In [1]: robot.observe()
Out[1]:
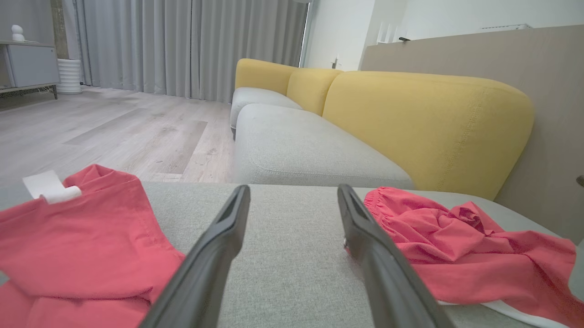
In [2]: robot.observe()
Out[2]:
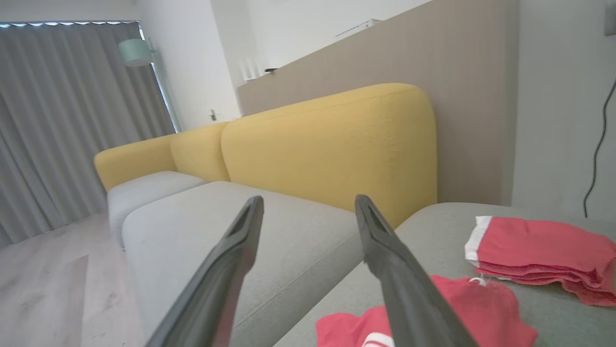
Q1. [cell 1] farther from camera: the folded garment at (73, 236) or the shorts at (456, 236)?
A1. The shorts.

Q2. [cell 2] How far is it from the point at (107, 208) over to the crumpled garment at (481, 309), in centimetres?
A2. Approximately 346.3 cm.

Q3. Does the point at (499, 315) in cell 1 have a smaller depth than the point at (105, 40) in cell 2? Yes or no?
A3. Yes.

